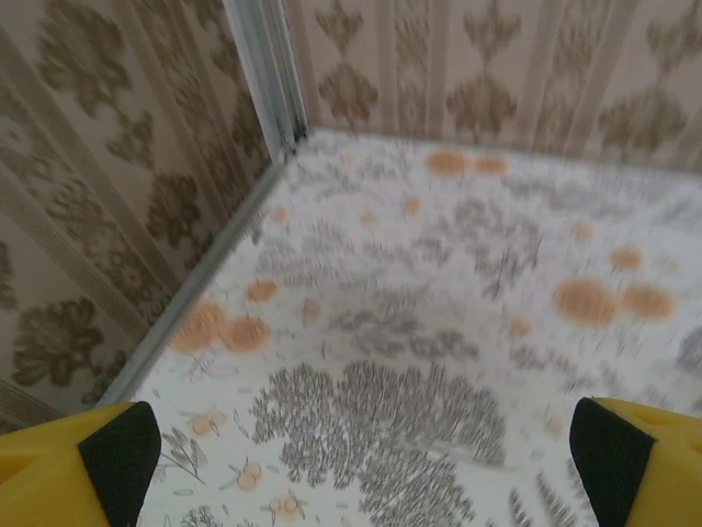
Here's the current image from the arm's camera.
### Determine the distance from the wall at pixel column 132, row 220 to the surface at column 47, row 194. (in centimeters)
7.1 centimetres

### Let me know the depth of the wall at pixel column 132, row 220. (in centimeters)
34.0 centimetres

### From where this photo was taken, how far away is the surface at column 378, row 443? (in centimeters)
25.4 centimetres

### What is the Euclidean distance between the surface at column 184, row 27 and the surface at column 375, row 426? (in centimeters)
34.2 centimetres

